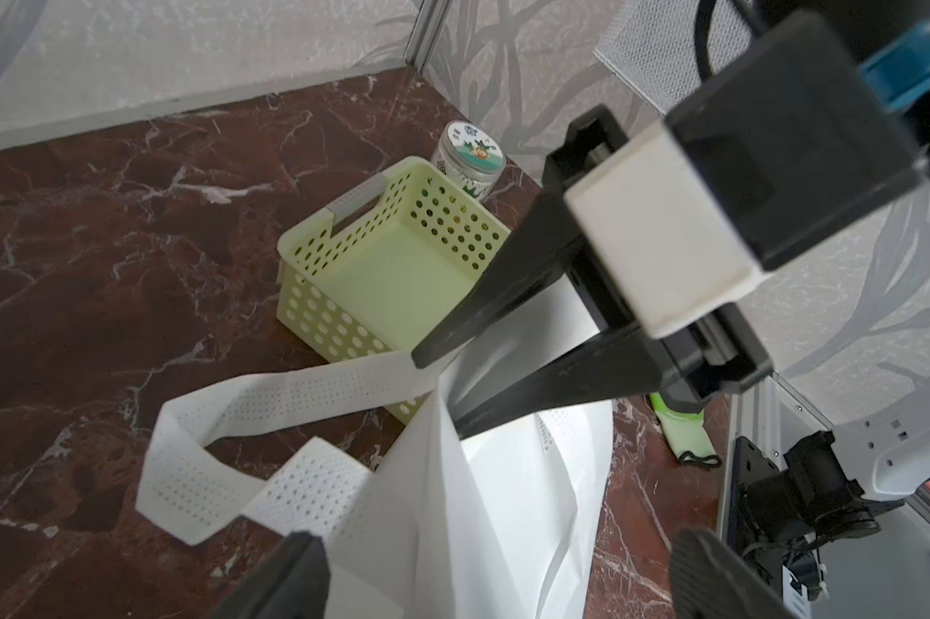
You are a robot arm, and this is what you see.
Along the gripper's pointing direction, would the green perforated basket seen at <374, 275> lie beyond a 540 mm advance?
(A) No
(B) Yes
A

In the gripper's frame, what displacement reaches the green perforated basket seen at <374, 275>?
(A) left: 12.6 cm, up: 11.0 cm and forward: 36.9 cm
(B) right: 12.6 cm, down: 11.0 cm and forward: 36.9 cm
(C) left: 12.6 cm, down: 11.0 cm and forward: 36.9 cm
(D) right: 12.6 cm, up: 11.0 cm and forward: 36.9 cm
C

